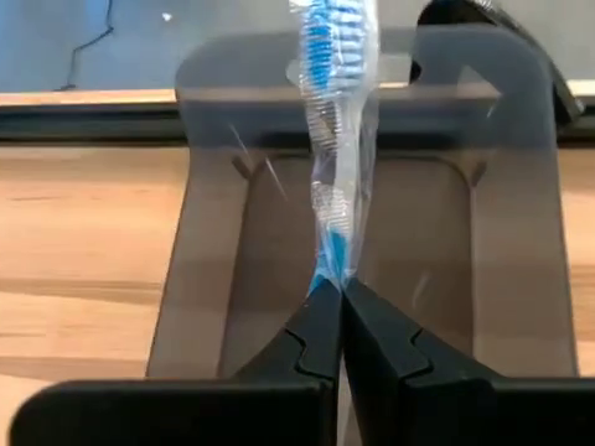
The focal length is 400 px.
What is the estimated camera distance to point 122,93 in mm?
255

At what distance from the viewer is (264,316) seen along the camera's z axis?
204mm

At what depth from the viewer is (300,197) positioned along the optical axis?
0.724 feet

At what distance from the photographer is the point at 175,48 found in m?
1.496

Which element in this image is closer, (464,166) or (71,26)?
(464,166)

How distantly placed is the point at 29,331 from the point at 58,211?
0.072 meters

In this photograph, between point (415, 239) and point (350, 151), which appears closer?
point (350, 151)

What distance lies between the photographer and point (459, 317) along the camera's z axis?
0.602 feet

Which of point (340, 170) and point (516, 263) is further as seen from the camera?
point (516, 263)

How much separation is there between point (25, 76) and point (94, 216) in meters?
1.743

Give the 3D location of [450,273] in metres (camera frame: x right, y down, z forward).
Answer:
(0.073, 0.024, 0.190)

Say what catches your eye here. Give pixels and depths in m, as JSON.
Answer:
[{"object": "blue toothbrush", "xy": [327, 136], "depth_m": 0.103}]

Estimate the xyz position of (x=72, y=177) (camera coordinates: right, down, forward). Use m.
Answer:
(-0.142, -0.029, 0.254)

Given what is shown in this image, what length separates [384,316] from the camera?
0.078 m

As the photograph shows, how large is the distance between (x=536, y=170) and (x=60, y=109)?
27.8cm

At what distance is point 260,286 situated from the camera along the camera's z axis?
21.0 centimetres

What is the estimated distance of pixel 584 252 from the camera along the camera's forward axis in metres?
0.187

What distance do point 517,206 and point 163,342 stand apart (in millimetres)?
189
